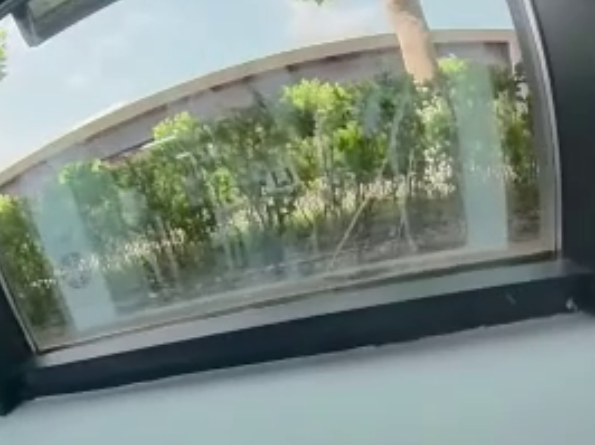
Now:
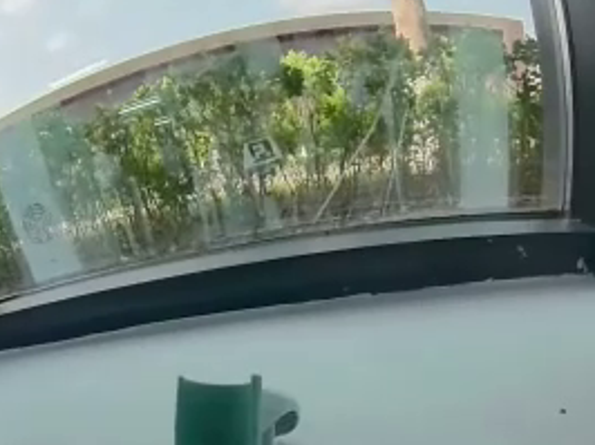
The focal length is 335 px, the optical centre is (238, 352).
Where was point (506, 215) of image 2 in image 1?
[504, 262]
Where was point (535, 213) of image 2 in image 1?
[531, 256]
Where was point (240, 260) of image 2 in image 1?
[262, 320]
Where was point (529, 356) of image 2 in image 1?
[507, 401]
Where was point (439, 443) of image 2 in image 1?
out of view
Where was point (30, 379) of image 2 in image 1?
[84, 423]
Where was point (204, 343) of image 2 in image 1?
[233, 393]
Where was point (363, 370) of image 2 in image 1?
[363, 417]
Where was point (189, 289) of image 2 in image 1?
[218, 345]
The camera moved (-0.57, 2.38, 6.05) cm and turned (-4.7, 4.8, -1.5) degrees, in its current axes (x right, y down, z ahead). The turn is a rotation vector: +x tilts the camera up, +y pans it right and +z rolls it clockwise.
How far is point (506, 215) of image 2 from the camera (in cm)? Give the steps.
In image 1: (504, 262)
Lens distortion: too large to triangulate
Depth by eye ≈ 34.6 cm
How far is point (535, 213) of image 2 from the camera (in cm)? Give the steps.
In image 1: (531, 256)
Lens distortion: too large to triangulate
Depth by eye ≈ 34.2 cm
